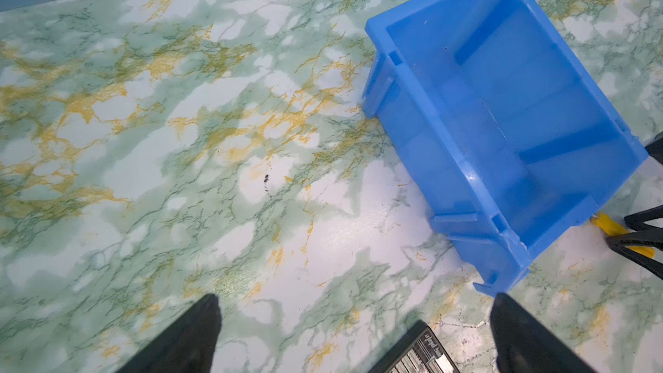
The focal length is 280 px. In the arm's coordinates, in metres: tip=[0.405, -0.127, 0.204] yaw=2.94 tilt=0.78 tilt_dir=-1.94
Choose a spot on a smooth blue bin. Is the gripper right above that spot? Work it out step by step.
Smooth blue bin: pixel (516, 146)
Spot straight below the gripper: (313, 269)
Error right in the image ≈ 0.234 m
Error up in the image ≈ 0.123 m
Image right, in the arm's axes = (cos(yaw), sin(yaw)) = (cos(2.94), sin(2.94)) = (-0.980, 0.200)
Image up, in the arm's axes = (-sin(yaw), cos(yaw)) = (-0.200, -0.980)
Move = error right * image right + error up * image up = 0.234 * (-0.980, 0.200) + 0.123 * (-0.200, -0.980) = (-0.254, -0.074) m
Goal = tip + move = (0.405, -0.127) + (-0.254, -0.074) = (0.151, -0.201) m
Distance to move = sqrt((-0.254)^2 + (-0.074)^2) = 0.265 m
Lined up (within 0.02 m)? 0.265 >= 0.02, so no
